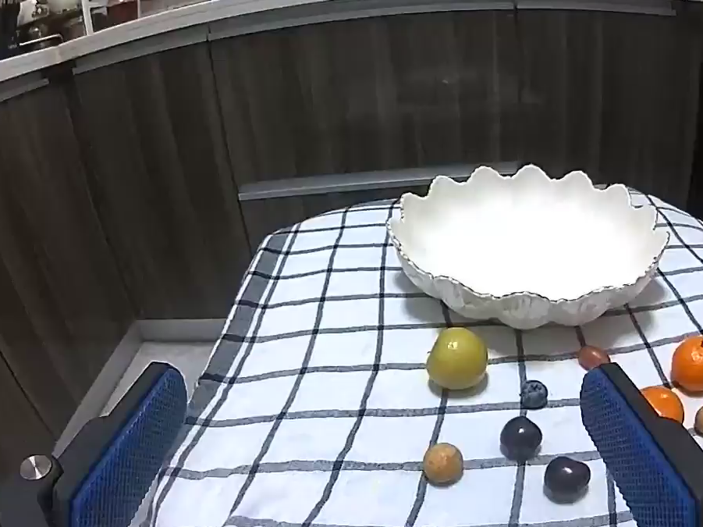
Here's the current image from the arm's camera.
Toward the yellow-green fruit at 459,355, the white scalloped bowl at 529,250 must move in the image in this vertical direction: down.
Against the white scalloped bowl at 529,250, in depth from the camera, the blueberry at 534,398 is closer.
the depth move for the white scalloped bowl at 529,250 to reach the yellow-green fruit at 459,355, relative to the camera, is closer
Sliding the white scalloped bowl at 529,250 over to the blueberry at 534,398 would move it in the image in this vertical direction: down.
